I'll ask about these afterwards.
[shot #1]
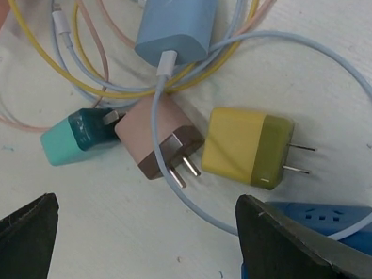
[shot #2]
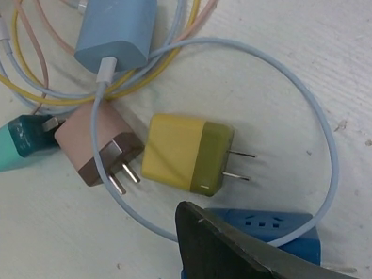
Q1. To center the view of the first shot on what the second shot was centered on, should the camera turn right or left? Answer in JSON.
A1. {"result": "right"}

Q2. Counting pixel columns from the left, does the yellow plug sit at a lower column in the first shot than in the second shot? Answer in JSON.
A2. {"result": "no"}

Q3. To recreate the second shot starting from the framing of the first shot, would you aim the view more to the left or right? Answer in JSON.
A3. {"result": "right"}

